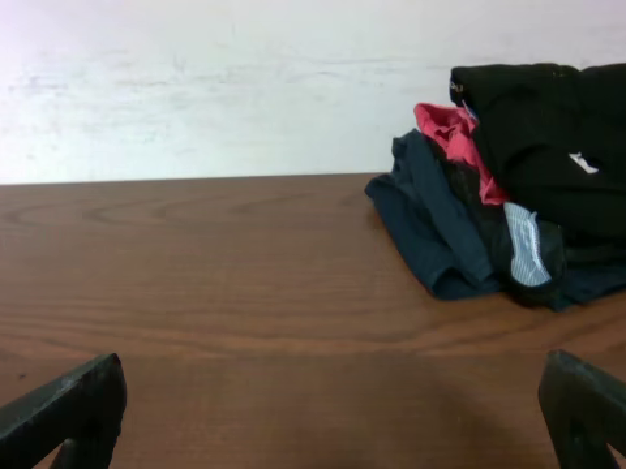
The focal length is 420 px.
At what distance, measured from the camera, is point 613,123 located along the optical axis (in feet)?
1.214

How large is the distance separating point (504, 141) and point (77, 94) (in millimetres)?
541

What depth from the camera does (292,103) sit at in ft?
1.851

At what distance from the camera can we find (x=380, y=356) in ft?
1.051

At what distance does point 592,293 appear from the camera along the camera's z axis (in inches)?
13.48

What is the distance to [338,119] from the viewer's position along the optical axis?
0.570 meters

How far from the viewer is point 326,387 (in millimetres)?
299

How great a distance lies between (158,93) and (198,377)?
40.8 centimetres

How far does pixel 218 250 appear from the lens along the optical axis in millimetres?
462

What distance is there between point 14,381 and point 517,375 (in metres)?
0.369

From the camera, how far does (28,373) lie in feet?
1.078

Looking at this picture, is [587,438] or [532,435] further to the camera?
[532,435]

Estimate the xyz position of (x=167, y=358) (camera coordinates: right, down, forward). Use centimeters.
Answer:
(-11.2, 9.7, 33.2)

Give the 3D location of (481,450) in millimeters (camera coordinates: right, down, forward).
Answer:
(103, 131, 252)

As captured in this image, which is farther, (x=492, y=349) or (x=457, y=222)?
(x=457, y=222)

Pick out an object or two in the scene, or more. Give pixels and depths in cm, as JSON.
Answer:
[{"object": "white wall", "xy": [178, 78], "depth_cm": 55.8}]

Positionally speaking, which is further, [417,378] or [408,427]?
[417,378]

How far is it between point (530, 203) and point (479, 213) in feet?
0.137
